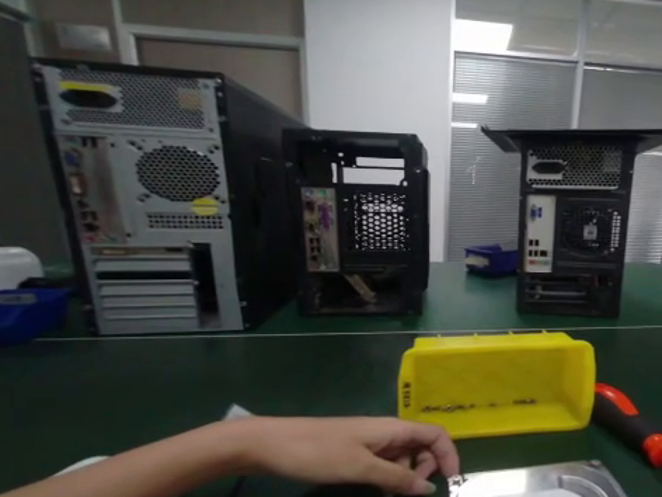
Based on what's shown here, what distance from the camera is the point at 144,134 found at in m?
0.653

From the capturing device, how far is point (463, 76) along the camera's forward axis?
11.331 ft

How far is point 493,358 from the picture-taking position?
0.349 meters

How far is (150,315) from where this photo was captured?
2.338ft

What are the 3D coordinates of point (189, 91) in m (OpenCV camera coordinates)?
(-0.146, -0.241, 0.624)

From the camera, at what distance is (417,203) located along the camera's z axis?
66.9cm

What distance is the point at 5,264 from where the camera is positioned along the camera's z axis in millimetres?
1034

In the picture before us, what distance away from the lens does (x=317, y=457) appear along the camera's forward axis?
0.808ft

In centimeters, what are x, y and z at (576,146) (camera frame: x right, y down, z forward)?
(33.4, -20.1, 56.2)

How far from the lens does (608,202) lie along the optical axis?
0.550 metres

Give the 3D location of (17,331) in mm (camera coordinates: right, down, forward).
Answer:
(-346, 136, 720)

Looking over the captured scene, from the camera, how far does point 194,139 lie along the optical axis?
0.640 m

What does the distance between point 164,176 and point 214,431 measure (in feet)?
1.601
